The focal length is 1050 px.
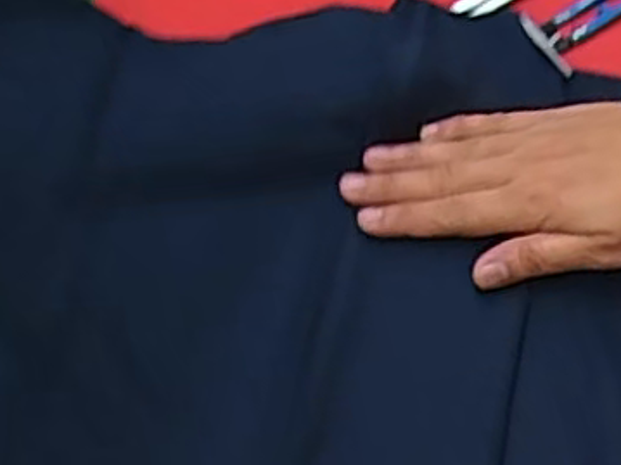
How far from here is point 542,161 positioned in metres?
0.522

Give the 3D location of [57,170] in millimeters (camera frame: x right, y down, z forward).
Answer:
(-129, -32, 543)

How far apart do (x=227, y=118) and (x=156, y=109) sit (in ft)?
0.125

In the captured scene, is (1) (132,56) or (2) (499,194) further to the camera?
(1) (132,56)

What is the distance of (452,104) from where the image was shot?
22.34 inches

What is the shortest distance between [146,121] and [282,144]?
0.074m

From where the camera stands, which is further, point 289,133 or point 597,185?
point 289,133

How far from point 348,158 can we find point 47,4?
192 mm

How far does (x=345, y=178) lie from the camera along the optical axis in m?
0.561

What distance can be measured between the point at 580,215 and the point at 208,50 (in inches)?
9.57

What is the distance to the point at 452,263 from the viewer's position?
543 millimetres

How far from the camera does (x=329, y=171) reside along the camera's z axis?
1.845ft

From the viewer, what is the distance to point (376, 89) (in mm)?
569

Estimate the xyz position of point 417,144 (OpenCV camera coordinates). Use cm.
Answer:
(5.8, -4.8, 56.0)

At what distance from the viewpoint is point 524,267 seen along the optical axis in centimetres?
51.9

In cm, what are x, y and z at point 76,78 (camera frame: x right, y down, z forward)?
(-12.4, -8.3, 56.3)

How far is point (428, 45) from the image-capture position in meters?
0.580

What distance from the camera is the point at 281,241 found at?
1.806 ft

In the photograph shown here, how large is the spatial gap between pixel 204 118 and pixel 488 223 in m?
0.162
